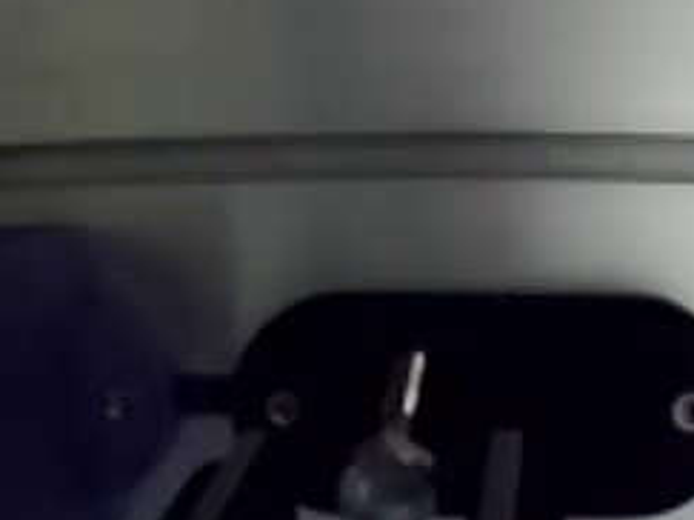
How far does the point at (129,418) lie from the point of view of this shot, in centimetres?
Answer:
Roughly 22.8 centimetres.
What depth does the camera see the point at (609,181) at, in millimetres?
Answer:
Roughly 217 millimetres.
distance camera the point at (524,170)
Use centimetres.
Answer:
Roughly 22.5 centimetres.
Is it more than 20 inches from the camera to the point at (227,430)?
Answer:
No.
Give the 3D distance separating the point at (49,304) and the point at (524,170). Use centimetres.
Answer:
Roughly 10.1 centimetres.
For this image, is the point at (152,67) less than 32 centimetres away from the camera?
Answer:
Yes.
